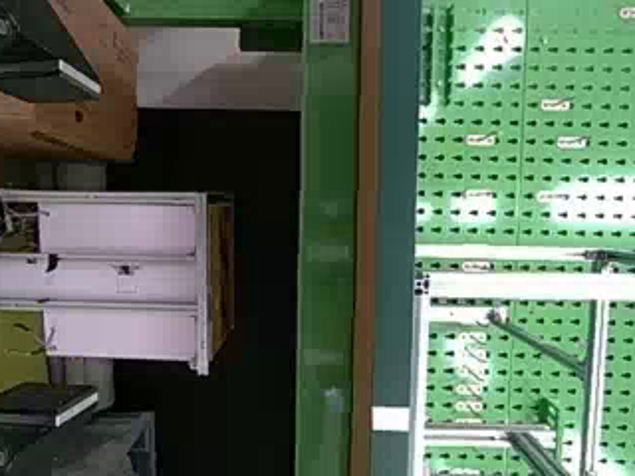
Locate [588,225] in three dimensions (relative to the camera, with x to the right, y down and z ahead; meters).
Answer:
(0.749, -0.035, 1.218)

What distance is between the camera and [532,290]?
14.42 inches

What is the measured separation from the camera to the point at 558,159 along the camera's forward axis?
1.21 m

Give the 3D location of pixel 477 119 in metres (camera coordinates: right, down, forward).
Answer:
(0.436, -0.324, 1.196)

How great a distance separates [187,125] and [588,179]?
3.722 feet

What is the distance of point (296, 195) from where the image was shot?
1.24 metres

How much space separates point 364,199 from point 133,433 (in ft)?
3.26

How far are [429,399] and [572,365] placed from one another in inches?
19.00

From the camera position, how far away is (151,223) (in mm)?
826

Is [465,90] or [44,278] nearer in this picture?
[44,278]

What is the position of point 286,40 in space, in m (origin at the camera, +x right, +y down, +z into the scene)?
(-0.086, -0.544, 1.178)

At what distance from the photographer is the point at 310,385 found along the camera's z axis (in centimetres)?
46.1

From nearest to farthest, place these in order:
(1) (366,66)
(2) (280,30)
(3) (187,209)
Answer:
(1) (366,66)
(3) (187,209)
(2) (280,30)

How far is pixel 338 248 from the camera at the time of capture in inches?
17.91

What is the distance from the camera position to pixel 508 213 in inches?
47.63

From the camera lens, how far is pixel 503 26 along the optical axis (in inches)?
46.81

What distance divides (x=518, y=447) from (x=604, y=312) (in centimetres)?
38.6

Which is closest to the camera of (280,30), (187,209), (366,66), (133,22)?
(366,66)

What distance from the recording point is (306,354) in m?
0.46

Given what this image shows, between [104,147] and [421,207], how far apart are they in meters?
0.82

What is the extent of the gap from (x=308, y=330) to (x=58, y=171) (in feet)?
3.27

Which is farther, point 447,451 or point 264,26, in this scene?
point 447,451

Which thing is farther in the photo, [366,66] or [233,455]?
[233,455]
